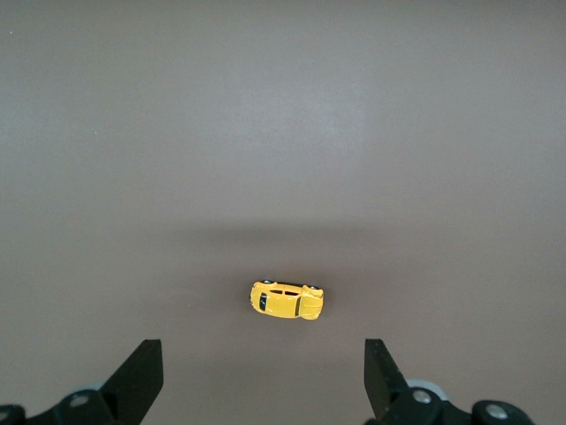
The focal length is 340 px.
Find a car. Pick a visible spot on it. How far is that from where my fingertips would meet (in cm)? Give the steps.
Where the fingertips would meet: at (264, 346), depth ~ 16.4 cm
Car: at (287, 300), depth ~ 47.9 cm
Forward = object depth - fingertip depth = 47.9 - 16.4 = 31.5 cm
Right of the fingertips ~ 1.3 cm
Down from the fingertips ~ 5.5 cm
Straight-line distance = sqrt(forward**2 + right**2 + down**2) = sqrt(31.5**2 + 1.3**2 + 5.5**2) = 32.0 cm
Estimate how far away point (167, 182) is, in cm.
49.7
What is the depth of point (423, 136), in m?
0.48
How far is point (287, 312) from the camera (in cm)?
48.2
